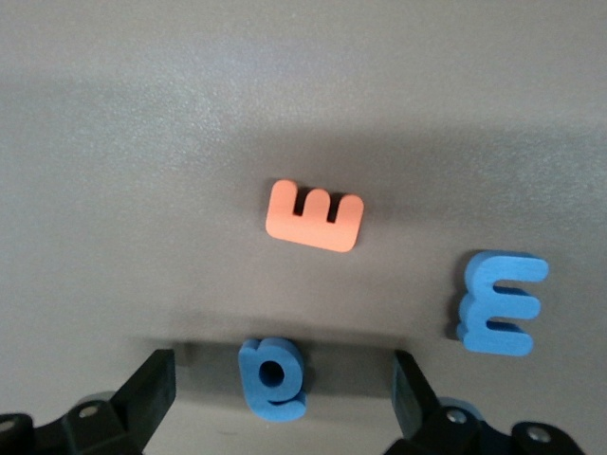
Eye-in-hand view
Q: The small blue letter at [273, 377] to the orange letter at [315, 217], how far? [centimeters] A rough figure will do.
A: That's roughly 7 centimeters.
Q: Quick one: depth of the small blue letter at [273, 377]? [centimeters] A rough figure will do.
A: 15 centimeters, roughly.
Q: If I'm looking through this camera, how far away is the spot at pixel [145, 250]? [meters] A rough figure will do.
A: Maybe 0.14 meters.
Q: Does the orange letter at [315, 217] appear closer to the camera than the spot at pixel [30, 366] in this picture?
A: yes
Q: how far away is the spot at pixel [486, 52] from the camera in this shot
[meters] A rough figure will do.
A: Close to 0.12 meters.
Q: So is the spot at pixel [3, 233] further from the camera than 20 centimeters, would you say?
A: no
